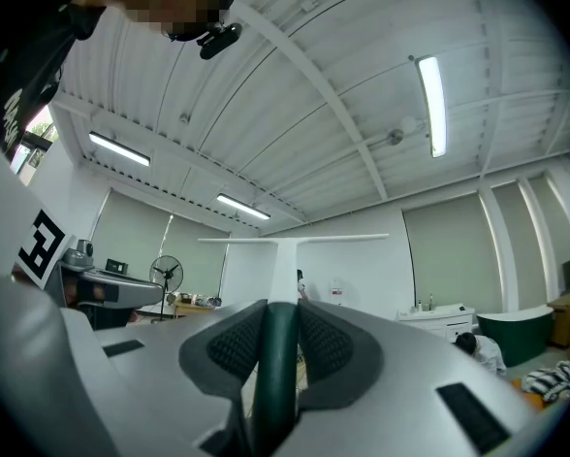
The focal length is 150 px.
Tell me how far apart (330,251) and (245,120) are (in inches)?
105.82

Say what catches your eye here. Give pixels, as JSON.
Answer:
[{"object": "squeegee", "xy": [283, 277]}]

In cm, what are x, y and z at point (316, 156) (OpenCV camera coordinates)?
(43.5, -99.4, 186.6)

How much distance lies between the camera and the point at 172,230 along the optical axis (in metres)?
3.111

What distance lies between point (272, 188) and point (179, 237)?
8.832ft

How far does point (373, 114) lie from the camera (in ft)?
3.832

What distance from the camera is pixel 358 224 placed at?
8.839ft

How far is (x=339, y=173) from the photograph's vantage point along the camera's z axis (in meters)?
2.112

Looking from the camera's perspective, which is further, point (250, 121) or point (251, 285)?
point (251, 285)

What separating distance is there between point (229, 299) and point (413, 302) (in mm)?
4134

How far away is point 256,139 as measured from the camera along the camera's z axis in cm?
166.5

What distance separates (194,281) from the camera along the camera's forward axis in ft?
10.535

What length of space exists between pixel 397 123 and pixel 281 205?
2368 mm

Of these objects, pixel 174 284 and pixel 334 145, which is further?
pixel 174 284

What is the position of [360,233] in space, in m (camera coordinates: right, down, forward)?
(1.450, 0.093, 2.616)

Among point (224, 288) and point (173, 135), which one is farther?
point (224, 288)

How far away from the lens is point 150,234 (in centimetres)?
271.6

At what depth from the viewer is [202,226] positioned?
145.02 inches
